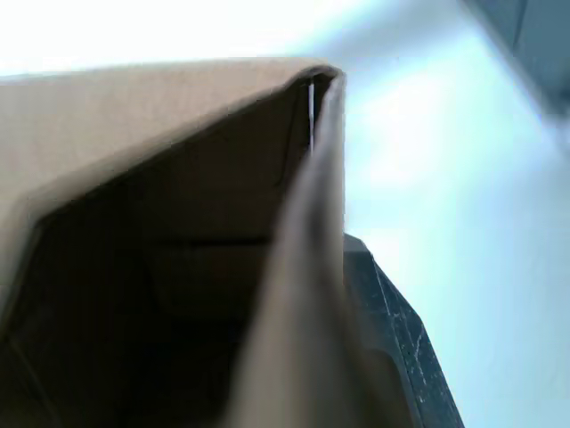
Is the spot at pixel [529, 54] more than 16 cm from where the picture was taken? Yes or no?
Yes
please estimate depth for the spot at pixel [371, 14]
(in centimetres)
28.0
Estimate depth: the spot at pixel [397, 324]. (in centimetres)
6.0
